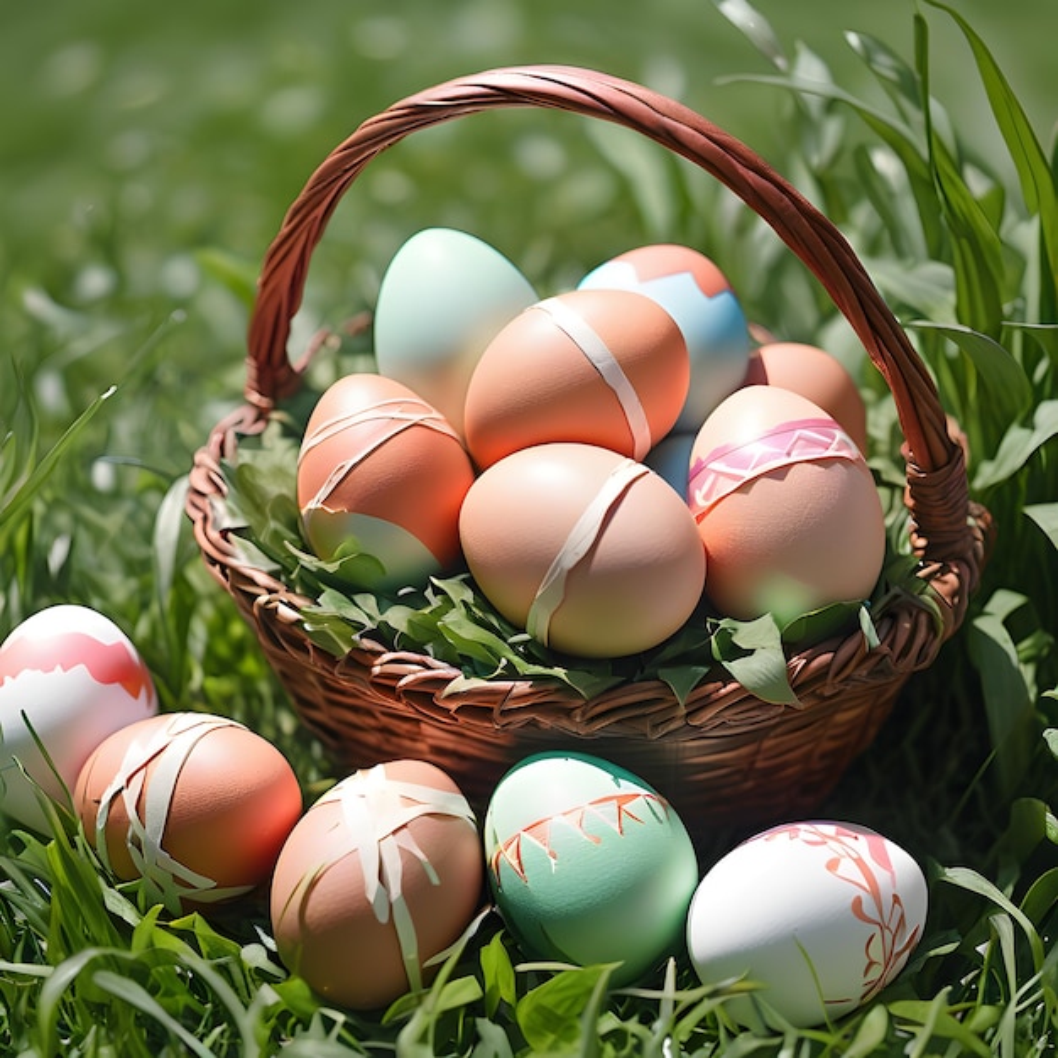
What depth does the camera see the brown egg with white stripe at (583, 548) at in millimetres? 477
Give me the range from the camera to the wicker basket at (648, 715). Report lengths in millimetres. 476
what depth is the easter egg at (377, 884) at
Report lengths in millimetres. 463
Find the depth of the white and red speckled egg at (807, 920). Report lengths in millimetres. 456
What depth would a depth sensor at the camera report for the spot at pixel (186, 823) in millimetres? 484
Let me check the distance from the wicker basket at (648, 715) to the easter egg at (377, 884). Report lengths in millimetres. 71
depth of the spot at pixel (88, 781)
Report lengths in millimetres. 500
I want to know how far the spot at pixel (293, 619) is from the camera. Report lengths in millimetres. 499
